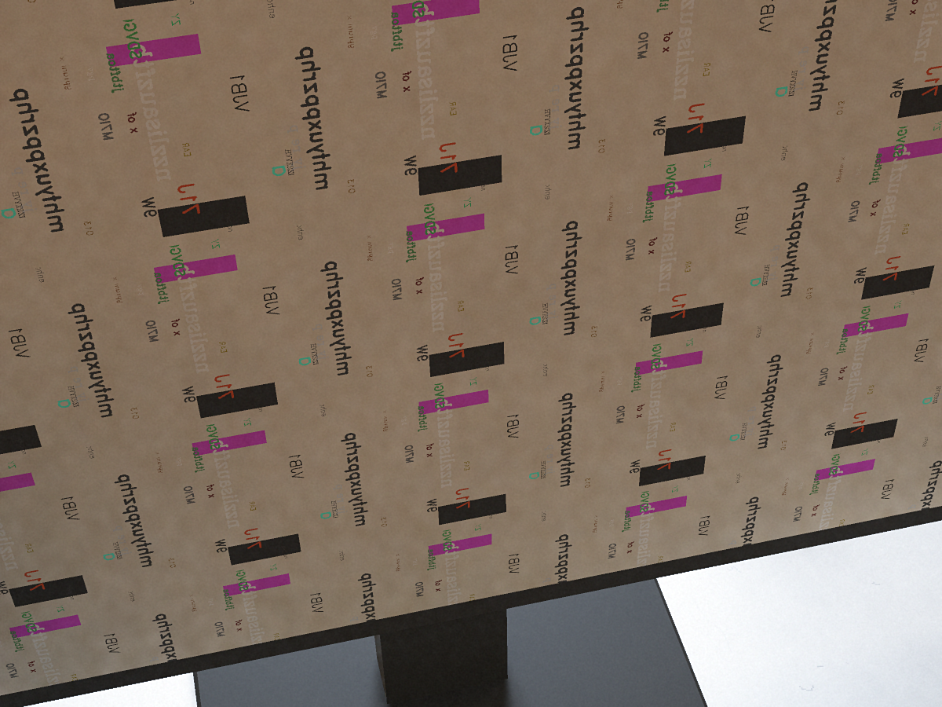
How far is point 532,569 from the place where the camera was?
63.6 centimetres

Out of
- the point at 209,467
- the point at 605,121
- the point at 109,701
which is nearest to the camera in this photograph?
the point at 605,121

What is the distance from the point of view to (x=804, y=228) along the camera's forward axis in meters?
0.540

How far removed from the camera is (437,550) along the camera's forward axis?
2.012 ft

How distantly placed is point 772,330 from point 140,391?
0.226 m

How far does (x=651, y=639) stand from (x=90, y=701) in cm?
25.7

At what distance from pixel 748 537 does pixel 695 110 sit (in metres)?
0.227

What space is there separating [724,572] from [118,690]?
11.42 inches

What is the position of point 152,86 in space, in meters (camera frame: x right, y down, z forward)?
(-0.090, -0.076, 0.443)

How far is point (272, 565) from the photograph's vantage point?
59.7 cm

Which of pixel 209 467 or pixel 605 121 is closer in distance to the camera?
pixel 605 121

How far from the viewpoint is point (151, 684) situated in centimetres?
71.7

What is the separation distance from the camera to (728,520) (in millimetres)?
643

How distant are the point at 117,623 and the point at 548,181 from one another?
0.806ft

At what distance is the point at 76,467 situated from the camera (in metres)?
0.538

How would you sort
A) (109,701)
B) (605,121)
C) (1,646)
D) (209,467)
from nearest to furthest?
1. (605,121)
2. (209,467)
3. (1,646)
4. (109,701)

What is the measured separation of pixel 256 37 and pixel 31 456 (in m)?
0.176

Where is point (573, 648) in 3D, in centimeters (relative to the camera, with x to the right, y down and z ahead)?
(4.7, 13.4, 71.3)

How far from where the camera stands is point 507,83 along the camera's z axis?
470 millimetres

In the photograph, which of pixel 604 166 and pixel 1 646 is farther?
pixel 1 646

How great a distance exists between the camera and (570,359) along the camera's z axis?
557 millimetres

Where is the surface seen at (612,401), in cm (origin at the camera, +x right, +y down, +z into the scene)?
(5.2, 1.8, 57.8)
